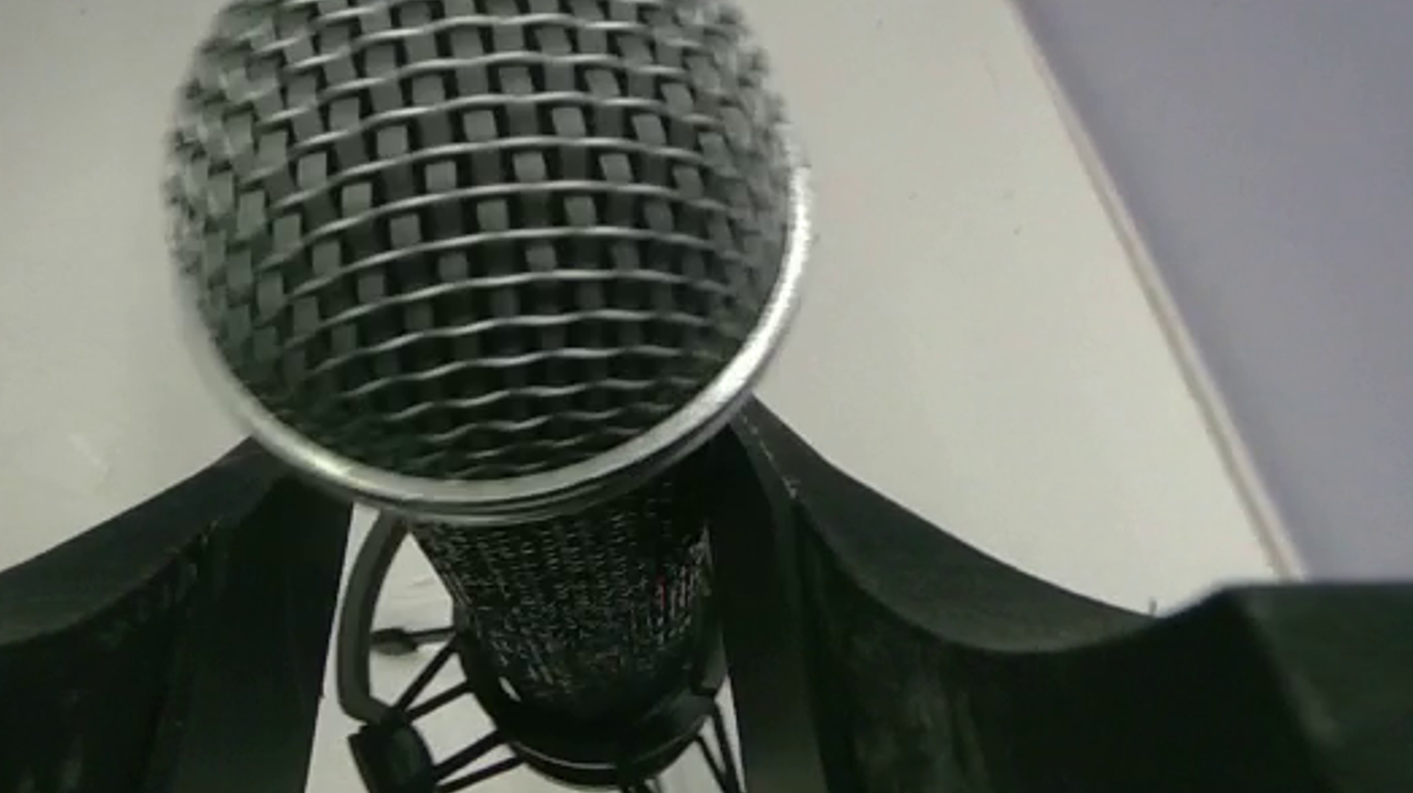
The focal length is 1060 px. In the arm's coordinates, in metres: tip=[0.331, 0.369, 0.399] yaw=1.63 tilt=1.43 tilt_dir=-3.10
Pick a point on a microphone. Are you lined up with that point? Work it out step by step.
Microphone: at (489, 182)
Spot straight below the gripper: (527, 407)
Gap right in the image ≈ -0.009 m
Gap up in the image ≈ -0.006 m (measured parallel to the ground, though from here the point appears above the landing spot)
Image right, in the arm's axes = (cos(yaw), sin(yaw)) = (cos(1.63), sin(1.63)) = (-0.059, 0.998)
Image up, in the arm's axes = (-sin(yaw), cos(yaw)) = (-0.998, -0.059)
Move = gap right × image right + gap up × image up = -0.009 × (-0.059, 0.998) + (-0.006) × (-0.998, -0.059) = (0.007, -0.009) m
New position = tip + move = (0.331, 0.369) + (0.007, -0.009) = (0.338, 0.360) m
Distance to move = √(0.007² + (-0.009)²) = 0.011 m
Lined up (within 0.02 m)? 0.011 < 0.02, so yes
